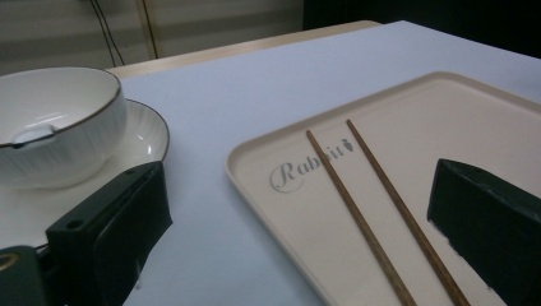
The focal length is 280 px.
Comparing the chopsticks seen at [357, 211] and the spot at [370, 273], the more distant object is the chopsticks seen at [357, 211].
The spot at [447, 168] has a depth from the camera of 8.4 cm.
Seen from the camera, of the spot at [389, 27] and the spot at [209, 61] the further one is the spot at [389, 27].
